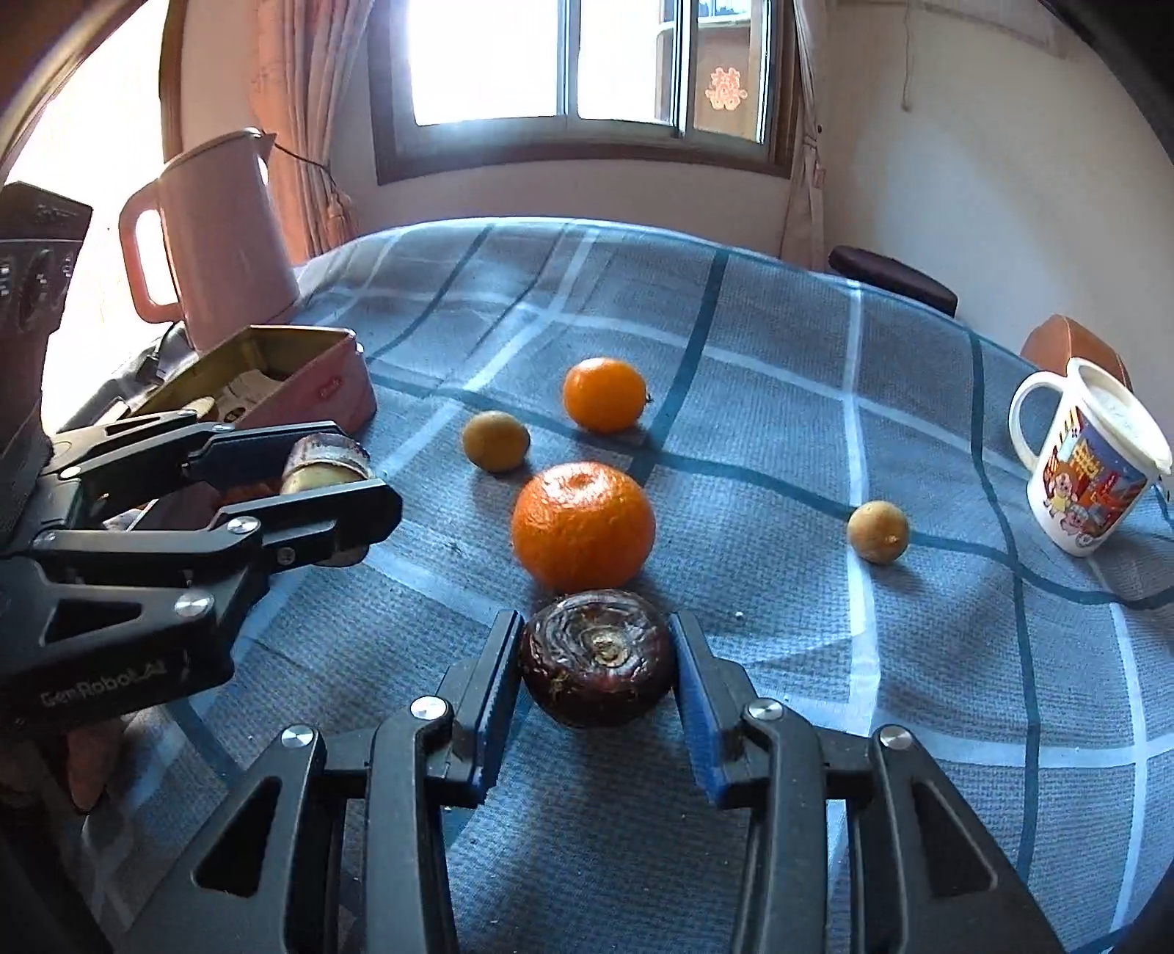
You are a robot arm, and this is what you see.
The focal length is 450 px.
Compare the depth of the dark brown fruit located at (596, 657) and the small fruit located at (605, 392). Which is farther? The small fruit, it's more distant.
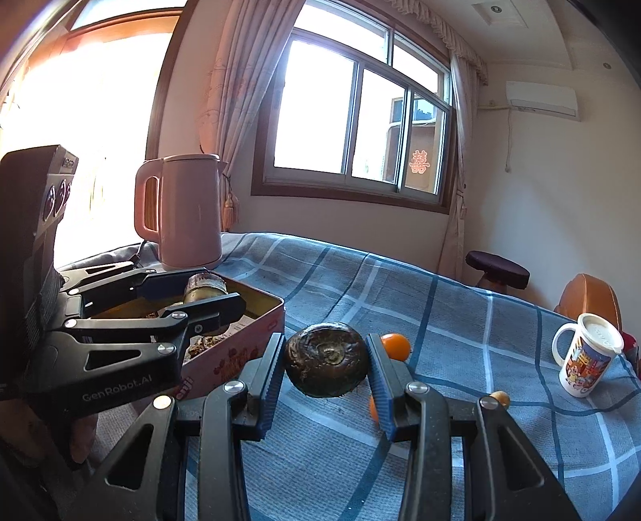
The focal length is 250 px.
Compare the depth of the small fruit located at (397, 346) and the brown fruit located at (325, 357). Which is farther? The small fruit, it's more distant.
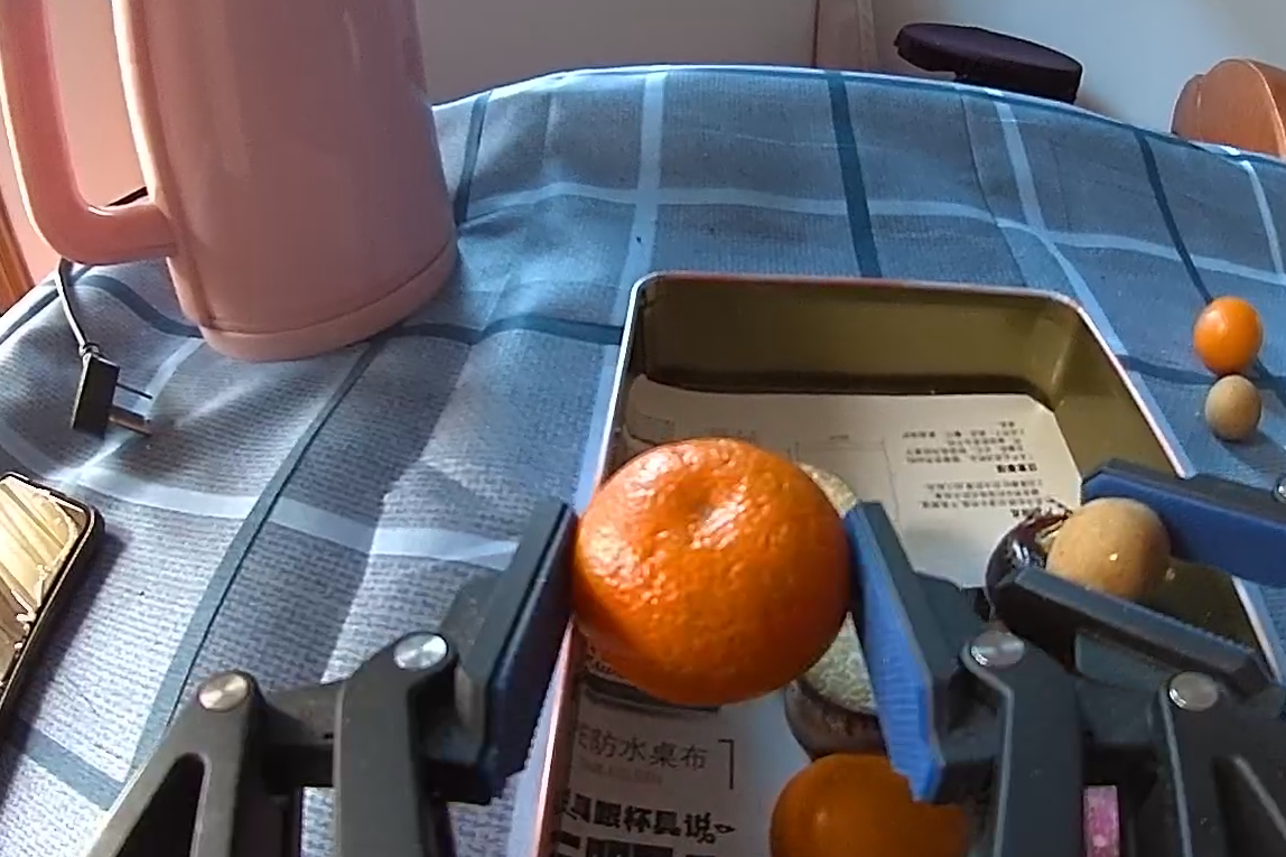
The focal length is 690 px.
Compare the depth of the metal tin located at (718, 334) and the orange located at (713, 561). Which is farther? The metal tin, it's more distant.
